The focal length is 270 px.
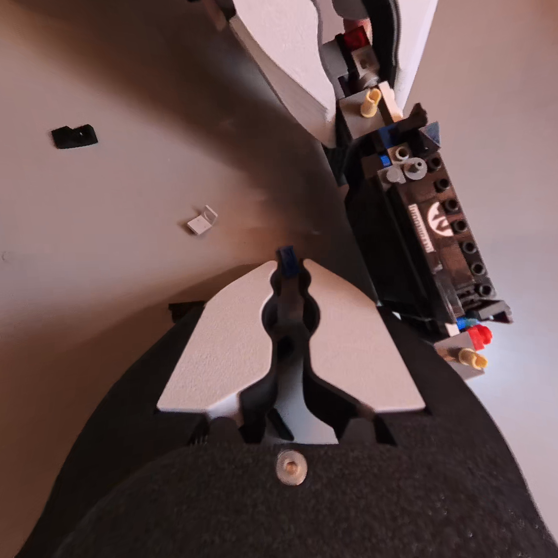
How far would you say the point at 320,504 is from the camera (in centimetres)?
4.4

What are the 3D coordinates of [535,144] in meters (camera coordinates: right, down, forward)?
(0.196, -0.102, 0.194)

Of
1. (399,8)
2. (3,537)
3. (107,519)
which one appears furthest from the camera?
(3,537)

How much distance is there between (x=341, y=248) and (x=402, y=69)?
85 mm

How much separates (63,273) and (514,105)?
12.31 inches

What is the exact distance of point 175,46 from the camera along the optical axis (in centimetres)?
14.9

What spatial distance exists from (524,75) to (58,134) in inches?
12.38

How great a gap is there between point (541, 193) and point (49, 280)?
0.316 metres

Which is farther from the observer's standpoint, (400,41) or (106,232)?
(106,232)

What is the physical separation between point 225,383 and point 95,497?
0.030 meters

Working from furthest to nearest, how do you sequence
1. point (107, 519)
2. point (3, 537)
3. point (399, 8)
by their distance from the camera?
point (3, 537) > point (399, 8) > point (107, 519)

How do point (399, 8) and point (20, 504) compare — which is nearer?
point (399, 8)

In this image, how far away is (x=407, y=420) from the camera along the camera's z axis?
0.059 metres

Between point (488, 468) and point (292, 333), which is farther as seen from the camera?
point (292, 333)

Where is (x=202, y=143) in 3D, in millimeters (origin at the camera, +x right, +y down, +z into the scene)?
(-41, -73, 147)

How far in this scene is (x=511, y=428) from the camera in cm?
16.8

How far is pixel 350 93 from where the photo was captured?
4.05 inches

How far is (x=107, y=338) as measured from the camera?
130 millimetres

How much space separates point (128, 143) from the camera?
0.459 feet

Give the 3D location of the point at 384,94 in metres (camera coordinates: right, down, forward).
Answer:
(0.040, -0.069, 0.098)

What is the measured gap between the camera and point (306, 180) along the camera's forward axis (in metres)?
0.157

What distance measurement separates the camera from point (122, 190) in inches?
5.41

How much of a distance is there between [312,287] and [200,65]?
0.464ft
